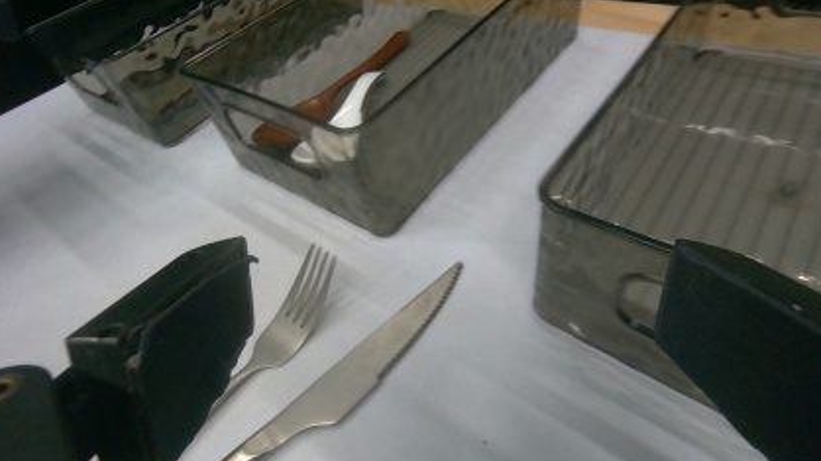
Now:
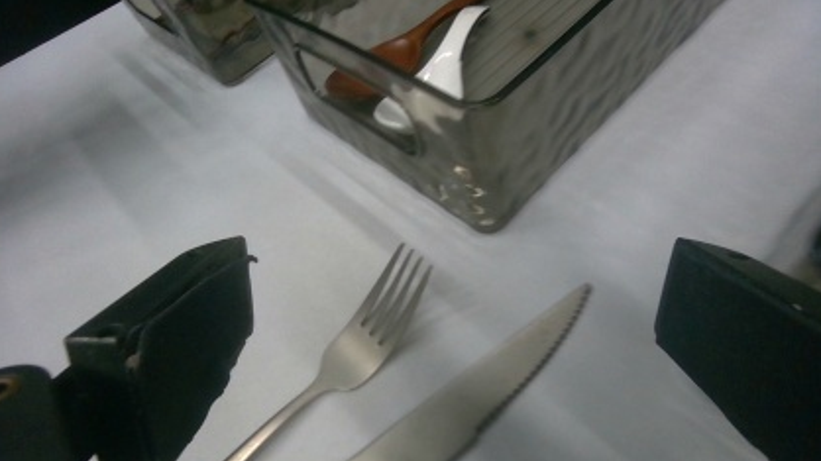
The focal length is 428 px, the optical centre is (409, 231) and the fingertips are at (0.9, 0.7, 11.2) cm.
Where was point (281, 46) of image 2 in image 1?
[213, 107]
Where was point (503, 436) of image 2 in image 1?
[400, 379]
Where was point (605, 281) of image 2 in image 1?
[474, 259]
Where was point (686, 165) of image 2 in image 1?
[531, 173]
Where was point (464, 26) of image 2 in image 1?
[363, 86]
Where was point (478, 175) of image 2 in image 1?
[365, 187]
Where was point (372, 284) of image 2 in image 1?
[292, 283]
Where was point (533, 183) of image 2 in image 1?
[417, 195]
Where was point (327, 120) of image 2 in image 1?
[254, 165]
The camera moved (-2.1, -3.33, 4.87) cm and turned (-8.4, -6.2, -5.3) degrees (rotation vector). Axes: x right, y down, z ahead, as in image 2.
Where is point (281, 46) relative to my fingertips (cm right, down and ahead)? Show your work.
Same point in image 1: (213, 107)
Lens distortion: small
Without the rotation = (213, 107) rotated by (8.4, 6.2, 5.3) degrees = (272, 26)
Shift in y = 26 − 46 = -20 px
Pixels from centre = 26 − 231 = -205 px
Depth = (focal length × move down − pixels from centre × move ahead) / shift = (428 × (-3.33) − (-205) × 4.87) / (-20) = (-1425.24 − (-998.35)) / (-20) = -426.89 / (-20) = 21.3 cm
Right of the camera = (x − centre x) × depth / focal length = (281 − 409) × 21.3 / 428 = -6.4 cm
Down from the camera = (y − centre y) × depth / focal length = (46 − 231) × 21.3 / 428 = -9.2 cm
From the fingertips = (right, down, depth) − fingertips = (-6.4, -9.2, 21.3) − (0.9, 0.7, 11.2) = (-7.3, -9.9, 10.1) cm
Between the fingers? no
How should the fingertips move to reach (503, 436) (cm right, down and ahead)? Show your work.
Same point in image 1: (400, 379)
Lens distortion: small
Without the rotation = (400, 379) rotated by (8.4, 6.2, 5.3) degrees = (436, 313)
Shift in y = 313 − 436 = -123 px
Pixels from centre = 313 − 231 = 82 px
Depth = (focal length × move down − pixels from centre × move ahead) / shift = (428 × (-3.33) − 82 × 4.87) / (-123) = (-1425.24 − 399.34) / (-123) = -1824.58 / (-123) = 14.8 cm
Right of the camera = (x − centre x) × depth / focal length = (503 − 409) × 14.8 / 428 = 3.3 cm
Down from the camera = (y − centre y) × depth / focal length = (436 − 231) × 14.8 / 428 = 7.1 cm
From the fingertips = (right, down, depth) − fingertips = (3.3, 7.1, 14.8) − (0.9, 0.7, 11.2) = (2.4, 6.4, 3.6) cm
Between the fingers? no
